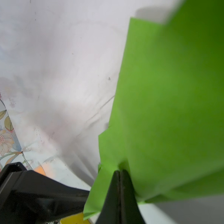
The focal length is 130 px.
Which is farther out, the point at (109, 177) or the point at (93, 44)?
the point at (109, 177)
Is the point at (14, 194) less than 2 inches from the camera? True or false?
false
What depth would a depth sensor at the camera report for the point at (59, 162)?
8.3 inches
